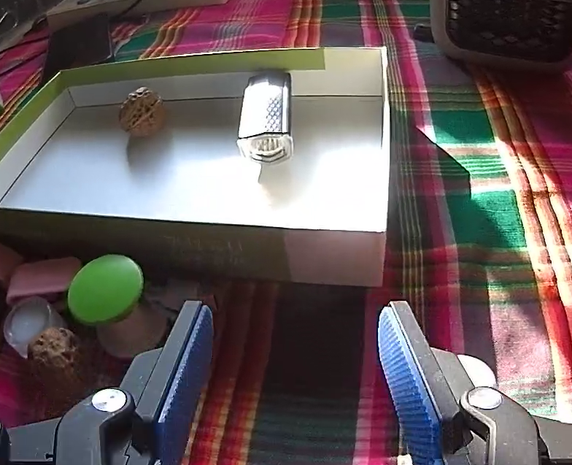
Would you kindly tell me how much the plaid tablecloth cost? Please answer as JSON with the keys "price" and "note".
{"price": null, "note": "The price of the tablecloth cannot be told from the photo."}
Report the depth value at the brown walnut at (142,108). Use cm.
Roughly 23.9 cm from the viewpoint.
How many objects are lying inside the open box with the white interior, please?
Two objects
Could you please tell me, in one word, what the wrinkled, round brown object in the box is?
Walnut
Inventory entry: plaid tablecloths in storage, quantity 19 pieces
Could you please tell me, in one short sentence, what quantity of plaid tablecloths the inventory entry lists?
The inventory entry lists 19 pieces.
